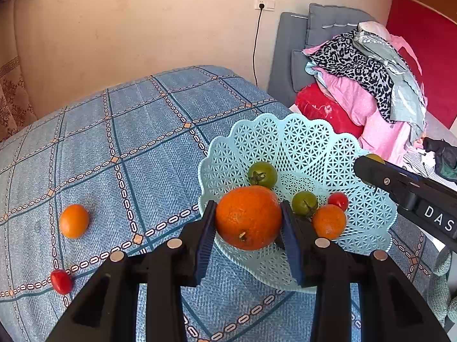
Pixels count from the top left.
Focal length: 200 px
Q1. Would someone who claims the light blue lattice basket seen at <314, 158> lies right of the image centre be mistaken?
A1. no

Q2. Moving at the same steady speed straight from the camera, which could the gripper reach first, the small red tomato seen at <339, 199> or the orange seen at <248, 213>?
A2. the orange

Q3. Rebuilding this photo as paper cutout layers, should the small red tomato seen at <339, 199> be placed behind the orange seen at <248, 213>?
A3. yes

